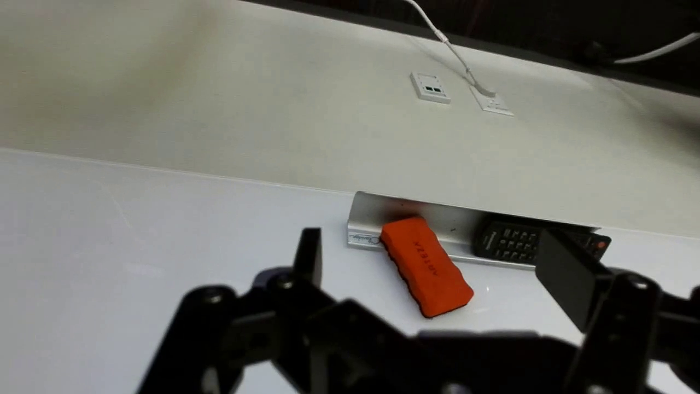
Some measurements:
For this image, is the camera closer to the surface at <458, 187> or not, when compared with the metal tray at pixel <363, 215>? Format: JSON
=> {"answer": false}
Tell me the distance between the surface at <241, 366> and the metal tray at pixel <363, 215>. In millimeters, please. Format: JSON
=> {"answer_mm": 355}
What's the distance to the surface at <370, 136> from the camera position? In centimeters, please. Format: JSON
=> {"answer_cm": 67.5}
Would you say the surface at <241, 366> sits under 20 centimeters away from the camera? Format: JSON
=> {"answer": true}
